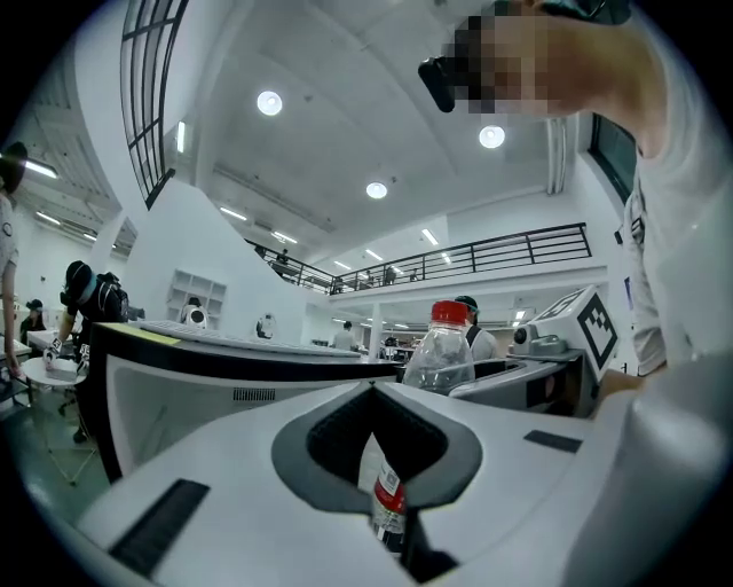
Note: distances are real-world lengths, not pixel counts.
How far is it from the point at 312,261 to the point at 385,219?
400.7cm

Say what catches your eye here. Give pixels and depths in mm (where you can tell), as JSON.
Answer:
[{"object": "held bottle", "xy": [446, 351], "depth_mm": 129}, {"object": "red label", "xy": [388, 502]}]

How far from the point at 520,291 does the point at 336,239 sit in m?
6.705

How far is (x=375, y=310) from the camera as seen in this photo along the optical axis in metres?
5.139

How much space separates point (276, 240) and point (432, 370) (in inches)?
349.29

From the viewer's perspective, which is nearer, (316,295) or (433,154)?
(433,154)

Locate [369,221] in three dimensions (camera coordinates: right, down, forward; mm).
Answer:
(-31, -2828, 6086)

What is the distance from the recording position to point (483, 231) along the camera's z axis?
12.468 feet

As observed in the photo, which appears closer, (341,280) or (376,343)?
(376,343)

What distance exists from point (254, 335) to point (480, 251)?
5.446 m

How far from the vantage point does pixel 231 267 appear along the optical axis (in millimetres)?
2908

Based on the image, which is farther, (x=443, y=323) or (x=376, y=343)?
(x=376, y=343)

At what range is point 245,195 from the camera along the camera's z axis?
4950 millimetres

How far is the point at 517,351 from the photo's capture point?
0.513 ft

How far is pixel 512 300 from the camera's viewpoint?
338.4 cm

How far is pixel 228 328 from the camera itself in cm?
273.9

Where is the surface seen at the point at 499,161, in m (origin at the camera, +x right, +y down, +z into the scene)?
(3.402, -3.607, 3.189)

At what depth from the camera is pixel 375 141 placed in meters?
3.431
